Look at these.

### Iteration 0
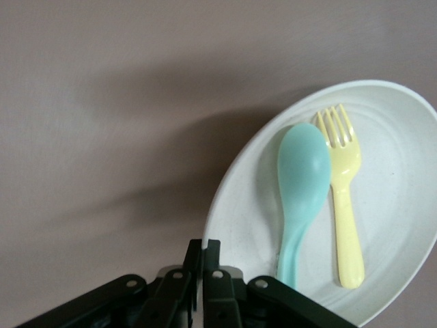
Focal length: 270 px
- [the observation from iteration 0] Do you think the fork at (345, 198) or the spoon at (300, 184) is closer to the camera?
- The spoon.

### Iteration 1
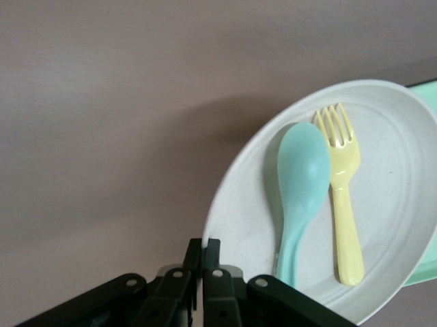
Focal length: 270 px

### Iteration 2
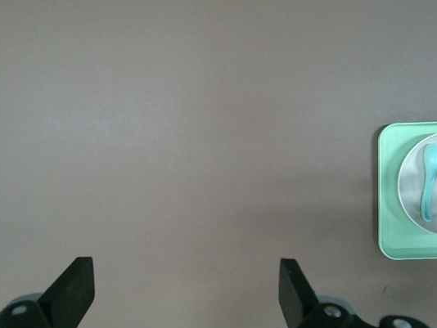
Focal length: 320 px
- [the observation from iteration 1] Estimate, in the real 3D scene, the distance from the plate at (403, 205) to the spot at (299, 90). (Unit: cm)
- Roughly 13.5 centimeters.
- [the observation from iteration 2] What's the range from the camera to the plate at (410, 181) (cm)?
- Roughly 62.9 centimeters.
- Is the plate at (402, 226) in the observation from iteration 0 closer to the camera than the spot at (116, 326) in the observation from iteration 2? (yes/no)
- Yes.
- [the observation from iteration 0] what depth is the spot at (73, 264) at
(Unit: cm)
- Roughly 20.1 centimeters.
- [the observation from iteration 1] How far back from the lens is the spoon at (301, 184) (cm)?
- Roughly 16.3 centimeters.
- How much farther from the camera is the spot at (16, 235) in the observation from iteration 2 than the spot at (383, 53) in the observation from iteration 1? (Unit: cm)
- 36.9 centimeters.
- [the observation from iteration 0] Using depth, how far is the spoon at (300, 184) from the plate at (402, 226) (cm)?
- Roughly 12.2 centimeters.
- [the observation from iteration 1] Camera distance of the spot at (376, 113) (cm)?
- Roughly 17.2 centimeters.
